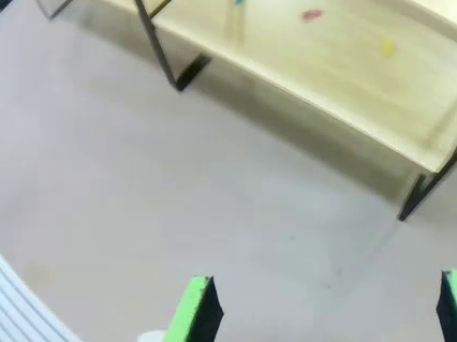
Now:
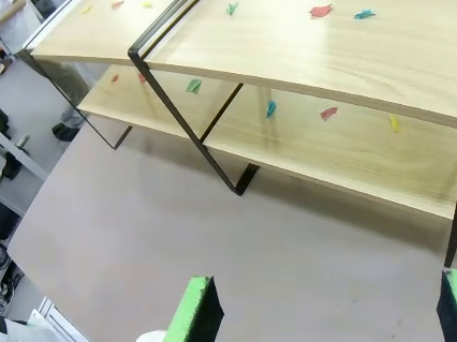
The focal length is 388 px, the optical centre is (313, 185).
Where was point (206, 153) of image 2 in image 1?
[152, 35]
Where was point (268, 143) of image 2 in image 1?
[231, 33]
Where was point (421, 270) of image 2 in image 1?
[372, 218]
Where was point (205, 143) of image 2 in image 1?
[154, 20]
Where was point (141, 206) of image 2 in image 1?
[65, 86]
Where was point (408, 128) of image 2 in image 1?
[400, 55]
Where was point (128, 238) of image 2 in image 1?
[44, 122]
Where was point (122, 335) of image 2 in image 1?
[22, 235]
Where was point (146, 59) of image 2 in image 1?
out of view
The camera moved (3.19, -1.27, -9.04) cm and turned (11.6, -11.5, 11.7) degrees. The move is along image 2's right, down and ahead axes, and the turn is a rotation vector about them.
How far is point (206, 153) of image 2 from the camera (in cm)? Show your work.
Same point in image 1: (152, 35)
Lens distortion: too large to triangulate
Estimated depth ≈ 61.1 cm
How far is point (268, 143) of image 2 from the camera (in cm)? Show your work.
Same point in image 1: (231, 33)
Lens distortion: too large to triangulate
Estimated depth ≈ 55.8 cm
